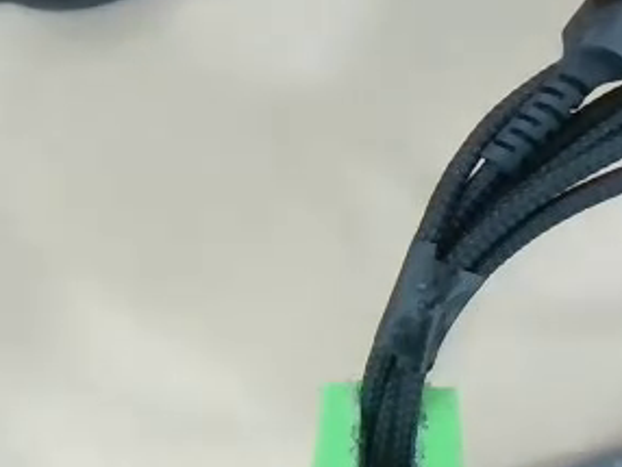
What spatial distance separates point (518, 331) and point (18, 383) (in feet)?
0.78

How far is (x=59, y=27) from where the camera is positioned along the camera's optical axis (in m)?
0.30

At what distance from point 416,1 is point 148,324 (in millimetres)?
179

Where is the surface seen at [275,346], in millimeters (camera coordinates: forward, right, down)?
(343, -16, 49)

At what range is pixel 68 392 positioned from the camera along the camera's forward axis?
0.36 metres

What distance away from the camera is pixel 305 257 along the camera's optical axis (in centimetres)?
32.7

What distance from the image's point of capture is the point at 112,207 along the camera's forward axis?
32.6cm

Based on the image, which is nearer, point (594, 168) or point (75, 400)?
point (594, 168)

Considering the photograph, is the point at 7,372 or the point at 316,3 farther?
the point at 7,372

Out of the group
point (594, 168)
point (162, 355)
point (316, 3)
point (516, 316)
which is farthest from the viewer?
point (162, 355)

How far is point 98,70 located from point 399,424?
22.6 centimetres

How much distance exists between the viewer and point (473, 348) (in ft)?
1.10

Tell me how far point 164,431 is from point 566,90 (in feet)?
0.98

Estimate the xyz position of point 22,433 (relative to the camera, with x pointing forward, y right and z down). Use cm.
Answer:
(37.5, -14.7, 10.1)

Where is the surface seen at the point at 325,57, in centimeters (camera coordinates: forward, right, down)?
(29.7, 0.5, -6.7)

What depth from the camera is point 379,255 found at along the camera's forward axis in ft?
1.06

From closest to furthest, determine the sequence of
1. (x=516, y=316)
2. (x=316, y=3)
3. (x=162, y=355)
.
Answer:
(x=316, y=3) → (x=516, y=316) → (x=162, y=355)

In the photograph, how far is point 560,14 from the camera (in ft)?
0.93

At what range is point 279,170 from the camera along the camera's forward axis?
31.4 cm

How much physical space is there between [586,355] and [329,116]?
15.4 cm

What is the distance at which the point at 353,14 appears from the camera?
0.951 feet

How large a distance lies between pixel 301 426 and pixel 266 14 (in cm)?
18.5

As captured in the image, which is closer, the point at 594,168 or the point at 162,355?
the point at 594,168
